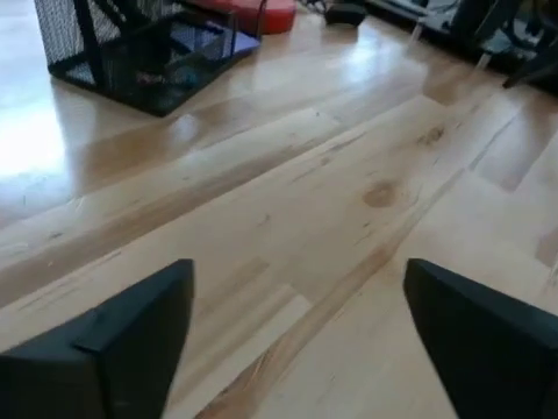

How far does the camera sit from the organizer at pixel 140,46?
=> 310 mm.
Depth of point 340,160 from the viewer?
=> 287 mm.
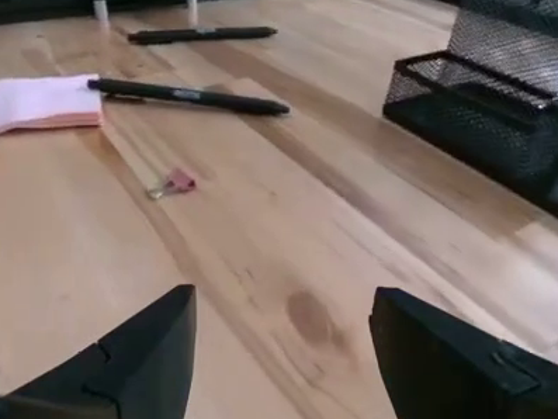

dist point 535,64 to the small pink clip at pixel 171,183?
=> 236 mm.
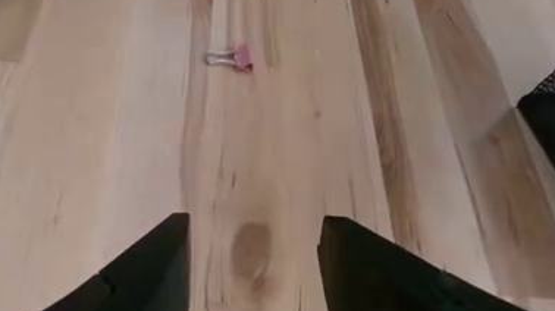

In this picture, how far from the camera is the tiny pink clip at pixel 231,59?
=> 256 mm.
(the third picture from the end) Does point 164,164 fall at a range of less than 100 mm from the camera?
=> Nope.
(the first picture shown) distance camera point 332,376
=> 163 mm.
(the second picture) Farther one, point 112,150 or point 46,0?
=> Point 46,0.
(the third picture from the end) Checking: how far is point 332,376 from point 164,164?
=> 162 mm.
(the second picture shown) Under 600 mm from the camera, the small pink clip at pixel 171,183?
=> Yep.
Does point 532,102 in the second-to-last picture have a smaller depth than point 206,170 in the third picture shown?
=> Nope.
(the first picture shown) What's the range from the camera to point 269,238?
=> 214 mm.
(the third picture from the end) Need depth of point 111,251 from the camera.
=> 185 mm.
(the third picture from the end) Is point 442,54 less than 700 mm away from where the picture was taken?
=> Yep.
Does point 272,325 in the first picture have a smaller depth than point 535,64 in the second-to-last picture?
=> Yep.
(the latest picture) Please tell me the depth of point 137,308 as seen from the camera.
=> 61 mm.
